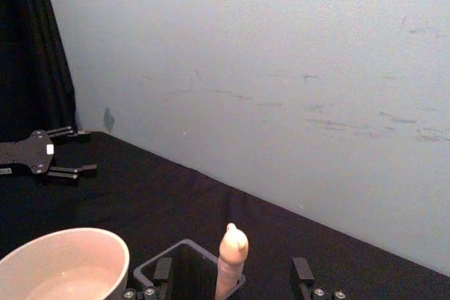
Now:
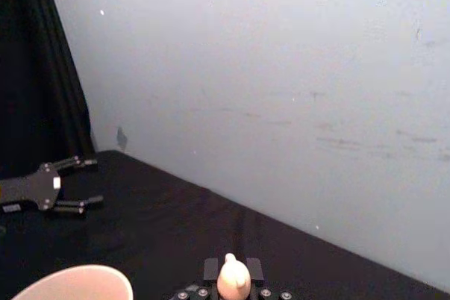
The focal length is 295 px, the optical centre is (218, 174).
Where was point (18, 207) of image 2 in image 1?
[9, 171]
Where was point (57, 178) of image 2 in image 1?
[51, 145]
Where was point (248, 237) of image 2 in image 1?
[236, 214]
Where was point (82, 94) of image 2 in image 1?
[68, 73]
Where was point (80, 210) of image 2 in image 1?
[74, 176]
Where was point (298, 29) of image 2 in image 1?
[294, 13]
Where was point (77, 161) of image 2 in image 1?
[71, 131]
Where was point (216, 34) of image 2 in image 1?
[213, 16]
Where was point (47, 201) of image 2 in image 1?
[40, 166]
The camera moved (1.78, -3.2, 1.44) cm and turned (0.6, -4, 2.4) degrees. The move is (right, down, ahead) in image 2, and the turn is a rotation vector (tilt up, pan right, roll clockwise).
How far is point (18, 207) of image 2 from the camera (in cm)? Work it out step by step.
Match in image 1: (9, 171)
Lens distortion: small
With the camera's turn undone = (9, 171) rotated by (-0.6, 4, -2.4) degrees = (39, 182)
Disparity in y = 182 - 207 = -25 px
Pixels from centre = 182 - 174 = 8 px
Depth = (focal length * move down - pixels from centre * move ahead) / disparity = (295 * (-3.2) - 8 * 1.44) / (-25) = (-944 - 11.52) / (-25) = -955.52 / (-25) = 38.2 cm
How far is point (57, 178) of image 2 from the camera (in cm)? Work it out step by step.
Match in image 1: (51, 145)
Lens distortion: small
With the camera's turn undone = (51, 145) rotated by (-0.6, 4, -2.4) degrees = (76, 155)
Disparity in y = 155 - 178 = -23 px
Pixels from centre = 155 - 174 = -19 px
Depth = (focal length * move down - pixels from centre * move ahead) / disparity = (295 * (-3.2) - (-19) * 1.44) / (-23) = (-944 - (-27.36)) / (-23) = -916.64 / (-23) = 39.9 cm
